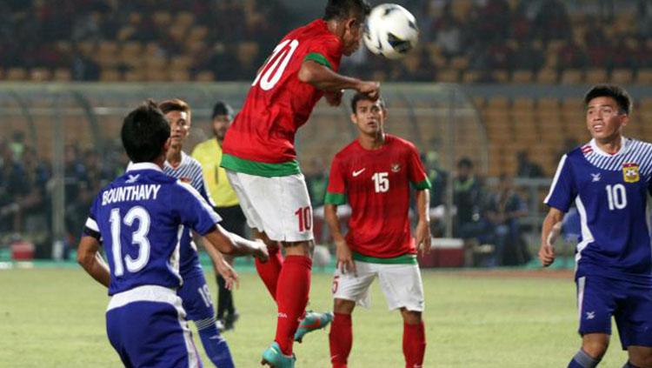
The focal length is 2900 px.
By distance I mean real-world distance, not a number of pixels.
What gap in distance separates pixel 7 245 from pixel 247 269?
6526 mm

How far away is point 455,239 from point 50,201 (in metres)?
6.99

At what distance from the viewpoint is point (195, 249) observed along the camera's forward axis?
1870cm

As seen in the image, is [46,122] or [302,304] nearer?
[302,304]

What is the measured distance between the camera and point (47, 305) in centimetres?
3228

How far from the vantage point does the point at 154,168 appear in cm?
1357

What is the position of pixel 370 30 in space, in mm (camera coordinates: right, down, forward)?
(286, -979, 18578)

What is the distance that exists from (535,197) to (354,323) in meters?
21.7

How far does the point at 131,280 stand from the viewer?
521 inches

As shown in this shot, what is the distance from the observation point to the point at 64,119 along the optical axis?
47.3 m

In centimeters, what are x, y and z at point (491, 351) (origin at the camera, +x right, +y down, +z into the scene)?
(135, 136, 2369)

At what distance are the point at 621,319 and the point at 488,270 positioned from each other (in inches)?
1141

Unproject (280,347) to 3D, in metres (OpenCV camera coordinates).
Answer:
(-0.26, 0.94, 16.77)

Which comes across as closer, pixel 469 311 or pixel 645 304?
pixel 645 304

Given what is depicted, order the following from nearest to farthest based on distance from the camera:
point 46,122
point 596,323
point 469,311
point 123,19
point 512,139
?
point 596,323
point 469,311
point 46,122
point 512,139
point 123,19

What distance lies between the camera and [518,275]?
144ft

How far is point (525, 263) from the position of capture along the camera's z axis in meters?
47.8

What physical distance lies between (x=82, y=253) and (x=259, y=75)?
3890 mm

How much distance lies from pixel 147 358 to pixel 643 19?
2255 inches

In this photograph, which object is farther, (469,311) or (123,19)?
(123,19)

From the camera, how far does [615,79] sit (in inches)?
2542

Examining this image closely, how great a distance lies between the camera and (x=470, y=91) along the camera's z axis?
51719 millimetres

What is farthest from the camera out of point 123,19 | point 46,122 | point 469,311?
point 123,19
